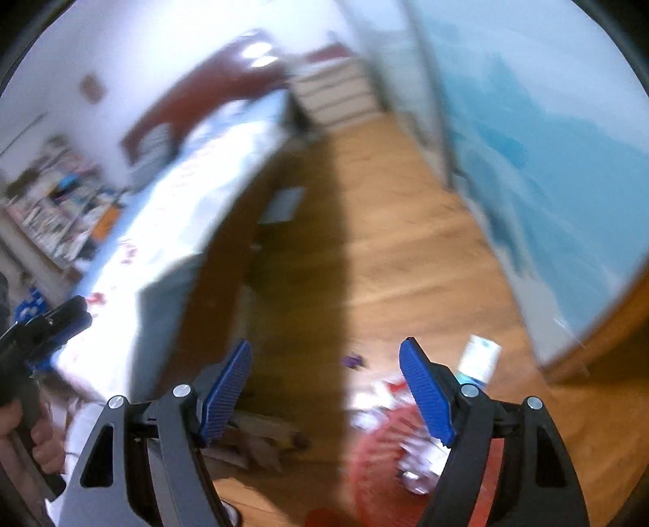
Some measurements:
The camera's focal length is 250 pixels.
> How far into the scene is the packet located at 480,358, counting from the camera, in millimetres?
~510 mm
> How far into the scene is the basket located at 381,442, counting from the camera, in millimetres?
~345 mm
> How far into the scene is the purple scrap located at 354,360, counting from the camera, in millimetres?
~652 mm
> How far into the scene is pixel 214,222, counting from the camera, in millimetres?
~468 mm
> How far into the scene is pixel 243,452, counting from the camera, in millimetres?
~398 mm
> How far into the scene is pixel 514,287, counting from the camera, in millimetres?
~541 mm
